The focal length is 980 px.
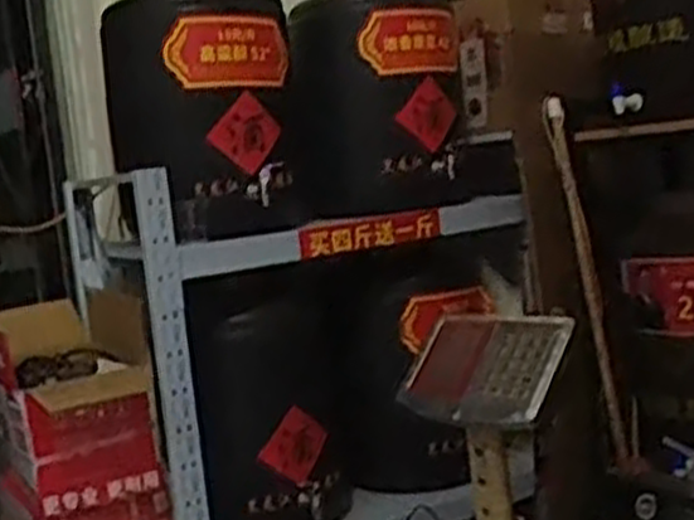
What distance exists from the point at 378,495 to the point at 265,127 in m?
0.77

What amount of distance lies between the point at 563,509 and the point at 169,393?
726mm

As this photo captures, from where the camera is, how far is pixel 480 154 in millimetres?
1946

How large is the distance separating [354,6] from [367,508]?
2.981 ft

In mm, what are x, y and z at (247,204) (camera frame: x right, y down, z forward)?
(-154, -86, 1519)

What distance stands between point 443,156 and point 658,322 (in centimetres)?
45.2

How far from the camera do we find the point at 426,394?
131.2cm

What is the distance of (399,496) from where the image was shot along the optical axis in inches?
73.10

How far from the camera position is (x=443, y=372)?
4.280 feet

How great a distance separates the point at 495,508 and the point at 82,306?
84.5 cm

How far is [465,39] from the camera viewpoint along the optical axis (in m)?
1.81

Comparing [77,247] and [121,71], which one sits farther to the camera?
[77,247]

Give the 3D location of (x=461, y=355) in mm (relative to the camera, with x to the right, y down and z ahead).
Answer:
(150, 125, 1296)

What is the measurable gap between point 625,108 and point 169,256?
2.546 ft

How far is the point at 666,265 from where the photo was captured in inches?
64.21

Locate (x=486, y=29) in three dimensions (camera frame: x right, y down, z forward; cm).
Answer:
(25.0, -41.2, 175.7)

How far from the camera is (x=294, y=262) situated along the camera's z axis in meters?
1.64

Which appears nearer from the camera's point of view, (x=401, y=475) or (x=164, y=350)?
(x=164, y=350)

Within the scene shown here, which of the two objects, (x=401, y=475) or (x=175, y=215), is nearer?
(x=175, y=215)

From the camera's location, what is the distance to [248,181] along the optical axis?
1502 millimetres

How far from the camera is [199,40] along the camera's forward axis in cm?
145.3
